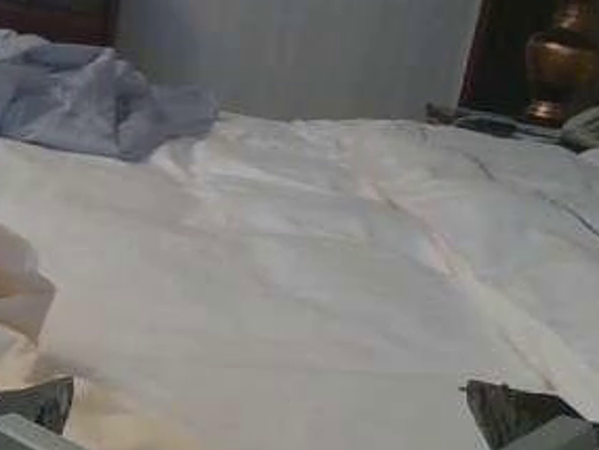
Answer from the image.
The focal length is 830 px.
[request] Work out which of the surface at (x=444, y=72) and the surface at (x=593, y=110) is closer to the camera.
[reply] surface at (x=593, y=110)
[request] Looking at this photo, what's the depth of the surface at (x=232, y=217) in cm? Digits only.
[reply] 91.6
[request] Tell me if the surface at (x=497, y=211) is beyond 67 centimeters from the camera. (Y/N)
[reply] Y
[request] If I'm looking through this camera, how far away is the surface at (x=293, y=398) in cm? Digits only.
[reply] 54.0
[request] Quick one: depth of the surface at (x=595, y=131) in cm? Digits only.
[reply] 222.1
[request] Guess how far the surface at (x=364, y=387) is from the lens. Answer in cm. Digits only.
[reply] 57.7
